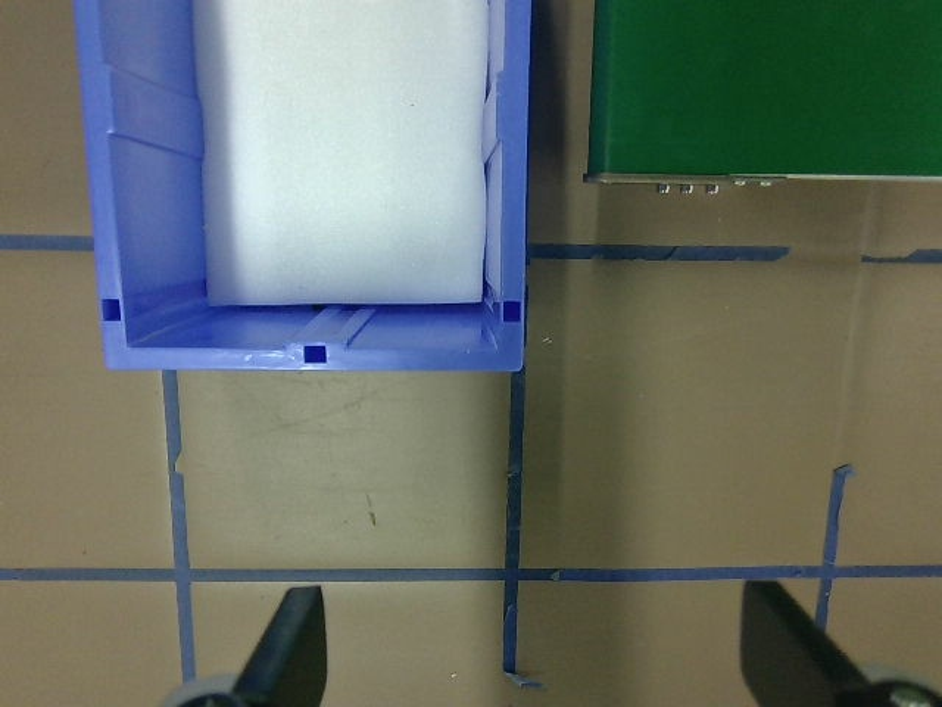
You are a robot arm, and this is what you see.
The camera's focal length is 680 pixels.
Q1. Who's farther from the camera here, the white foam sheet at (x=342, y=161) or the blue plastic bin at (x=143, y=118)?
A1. white foam sheet

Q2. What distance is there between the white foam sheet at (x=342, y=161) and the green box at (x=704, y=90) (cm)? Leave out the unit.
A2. 21

